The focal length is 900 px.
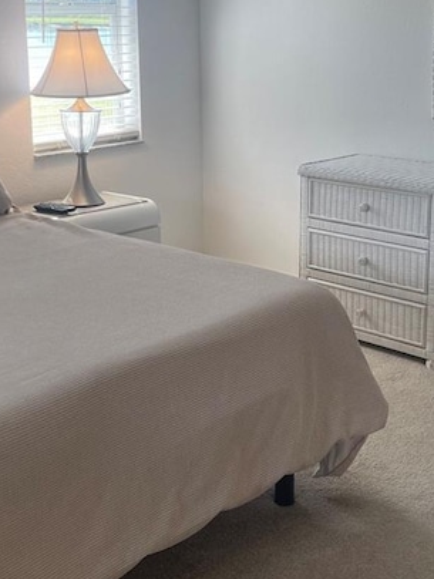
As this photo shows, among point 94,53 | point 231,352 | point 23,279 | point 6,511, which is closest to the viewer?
point 6,511

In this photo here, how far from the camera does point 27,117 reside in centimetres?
400

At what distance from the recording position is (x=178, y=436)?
6.89ft

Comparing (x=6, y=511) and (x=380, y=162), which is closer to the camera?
(x=6, y=511)

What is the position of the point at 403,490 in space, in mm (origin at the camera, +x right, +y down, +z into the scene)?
(562, 599, 2762)

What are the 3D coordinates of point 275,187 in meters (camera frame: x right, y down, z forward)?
(0.30, -0.53, 4.57)

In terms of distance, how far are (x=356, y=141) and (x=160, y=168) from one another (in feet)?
3.51

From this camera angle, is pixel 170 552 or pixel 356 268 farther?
pixel 356 268

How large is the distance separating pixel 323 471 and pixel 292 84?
89.0 inches

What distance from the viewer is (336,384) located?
253 centimetres

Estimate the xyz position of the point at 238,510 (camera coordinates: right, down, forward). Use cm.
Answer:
(6, 63, 269)

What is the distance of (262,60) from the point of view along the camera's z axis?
4439 millimetres

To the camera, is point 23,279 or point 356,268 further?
point 356,268

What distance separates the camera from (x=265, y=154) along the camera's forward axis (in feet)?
15.0

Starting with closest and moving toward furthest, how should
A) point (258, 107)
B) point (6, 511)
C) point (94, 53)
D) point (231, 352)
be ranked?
1. point (6, 511)
2. point (231, 352)
3. point (94, 53)
4. point (258, 107)

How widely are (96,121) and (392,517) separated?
7.06ft

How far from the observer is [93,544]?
1.95 m

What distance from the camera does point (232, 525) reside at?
2.61m

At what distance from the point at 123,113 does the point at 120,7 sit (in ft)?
1.69

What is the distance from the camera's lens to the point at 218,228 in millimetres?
4888

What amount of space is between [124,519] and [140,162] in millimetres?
2796

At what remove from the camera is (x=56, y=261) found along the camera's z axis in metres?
2.82

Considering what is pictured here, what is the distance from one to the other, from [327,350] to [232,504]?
0.50 meters
